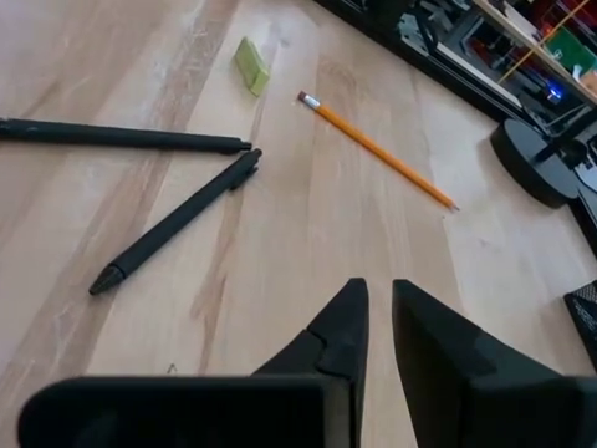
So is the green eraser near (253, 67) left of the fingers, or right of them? left
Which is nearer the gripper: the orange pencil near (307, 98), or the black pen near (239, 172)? the black pen
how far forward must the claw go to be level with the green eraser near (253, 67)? 25.0 cm
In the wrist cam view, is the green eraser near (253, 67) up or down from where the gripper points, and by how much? up: 6.1 cm
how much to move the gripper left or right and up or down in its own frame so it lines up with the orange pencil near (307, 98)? left: 3.9 cm, up: 3.6 cm
